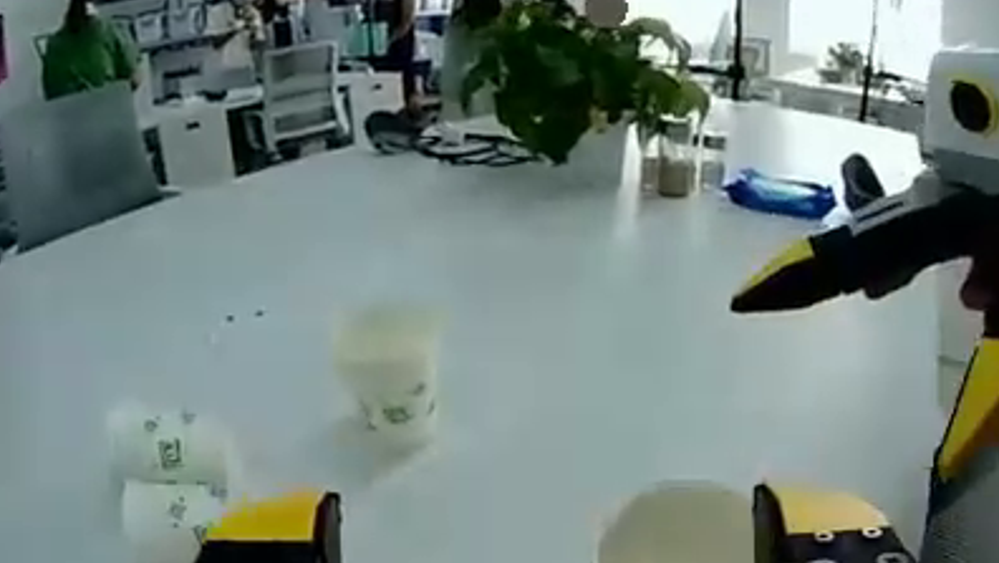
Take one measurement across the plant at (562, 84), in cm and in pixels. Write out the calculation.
True span ~ 37.9 cm
Endpoints: (471, 67), (704, 112)
Apparent span = sqrt((704 - 471)**2 + (112 - 67)**2) = 237 px
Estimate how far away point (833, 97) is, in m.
3.093
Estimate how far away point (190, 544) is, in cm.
18.7
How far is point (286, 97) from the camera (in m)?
2.656
